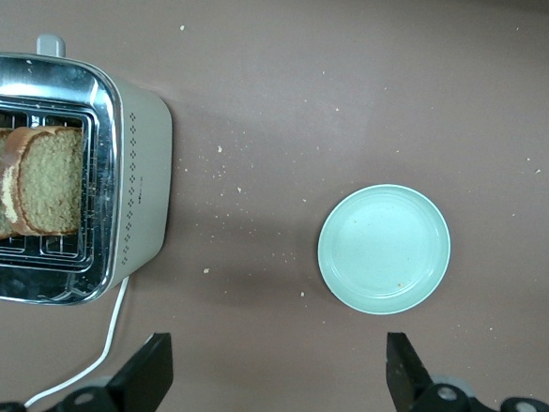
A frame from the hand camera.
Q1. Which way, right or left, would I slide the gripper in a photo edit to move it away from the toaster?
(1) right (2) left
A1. 1

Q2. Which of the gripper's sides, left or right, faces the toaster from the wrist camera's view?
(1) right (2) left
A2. 2

